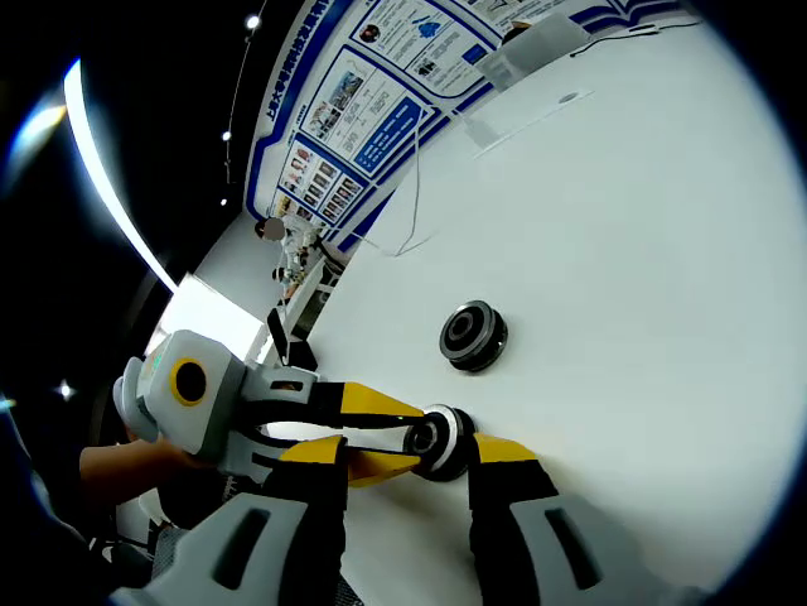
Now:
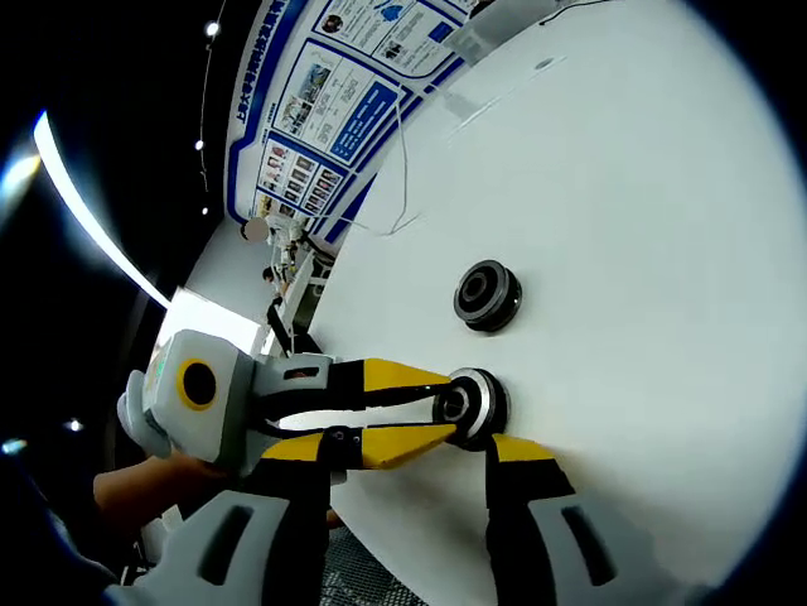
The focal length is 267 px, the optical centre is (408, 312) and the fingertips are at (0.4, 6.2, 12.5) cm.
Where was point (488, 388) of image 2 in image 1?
[457, 427]
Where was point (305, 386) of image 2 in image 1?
[288, 399]
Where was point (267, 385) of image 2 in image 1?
[255, 392]
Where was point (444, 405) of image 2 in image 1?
[415, 437]
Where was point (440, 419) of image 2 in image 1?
[409, 450]
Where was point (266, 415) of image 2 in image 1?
[250, 419]
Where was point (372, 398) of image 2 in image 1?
[349, 419]
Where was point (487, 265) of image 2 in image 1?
[476, 306]
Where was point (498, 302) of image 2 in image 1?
[481, 343]
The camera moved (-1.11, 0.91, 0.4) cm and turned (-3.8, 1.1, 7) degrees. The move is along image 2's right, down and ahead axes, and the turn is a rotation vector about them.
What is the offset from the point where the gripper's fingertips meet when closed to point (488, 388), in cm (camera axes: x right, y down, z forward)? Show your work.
In image 1: (457, 427)
Lens distortion: small
Without the rotation = (457, 427) rotated by (3.8, -1.1, -7) degrees = (463, 400)
Shift in x = 463 - 488 = -25 px
Pixels from centre = 463 - 408 = 55 px
Depth = (focal length * move right - pixels from centre * move ahead) / shift = (267 * (-1.11) - 55 * 0.4) / (-25) = (-296.37 - 22) / (-25) = -318.37 / (-25) = 12.7 cm
Right of the camera: about 4.0 cm
Down from the camera: about 3.8 cm
Offset = (right, down, depth) - fingertips = (4.0, 3.8, 12.7) - (0.4, 6.2, 12.5) = (3.6, -2.4, 0.2) cm
Between the fingers? no
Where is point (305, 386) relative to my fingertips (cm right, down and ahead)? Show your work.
In image 1: (288, 399)
Lens distortion: too large to triangulate
Estimated depth: about 14.3 cm
Right of the camera: about -6.0 cm
Down from the camera: about 4.3 cm
Offset = (right, down, depth) - fingertips = (-6.0, 4.3, 14.3) - (0.4, 6.2, 12.5) = (-6.4, -1.9, 1.8) cm
Between the fingers? no
